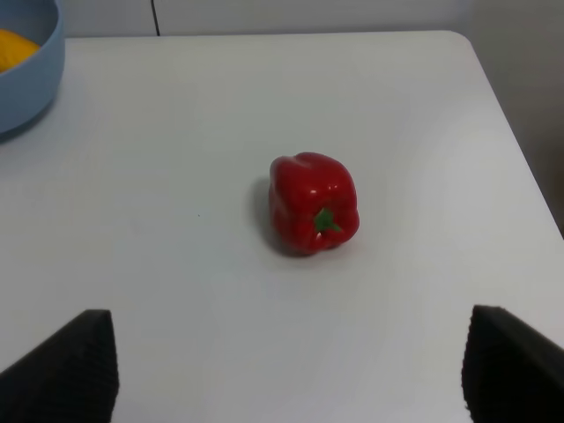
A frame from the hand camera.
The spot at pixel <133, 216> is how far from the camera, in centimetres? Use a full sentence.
The camera sees the spot at pixel <133, 216> at a depth of 49 centimeters.
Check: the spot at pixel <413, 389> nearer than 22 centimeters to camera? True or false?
false
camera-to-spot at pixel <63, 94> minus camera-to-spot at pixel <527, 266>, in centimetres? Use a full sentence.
From the camera, the spot at pixel <63, 94> is more distant than the spot at pixel <527, 266> by 15 centimeters.
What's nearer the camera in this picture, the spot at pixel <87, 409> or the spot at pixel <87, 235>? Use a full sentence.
Between the spot at pixel <87, 409> and the spot at pixel <87, 235>, the one closer to the camera is the spot at pixel <87, 409>.
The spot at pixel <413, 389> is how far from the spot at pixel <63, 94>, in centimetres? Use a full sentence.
The actual distance between the spot at pixel <63, 94> and the spot at pixel <413, 389> is close to 48 centimeters.
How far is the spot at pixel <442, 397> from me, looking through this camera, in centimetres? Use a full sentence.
In this image, the depth of the spot at pixel <442, 397> is roughly 38 centimeters.
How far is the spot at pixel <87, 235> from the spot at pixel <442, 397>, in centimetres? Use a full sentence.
distance from the spot at pixel <87, 235> to the spot at pixel <442, 397> is roughly 32 centimeters
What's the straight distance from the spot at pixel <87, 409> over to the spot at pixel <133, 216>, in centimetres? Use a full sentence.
Taking depth into account, the spot at pixel <87, 409> and the spot at pixel <133, 216> are 40 centimeters apart.
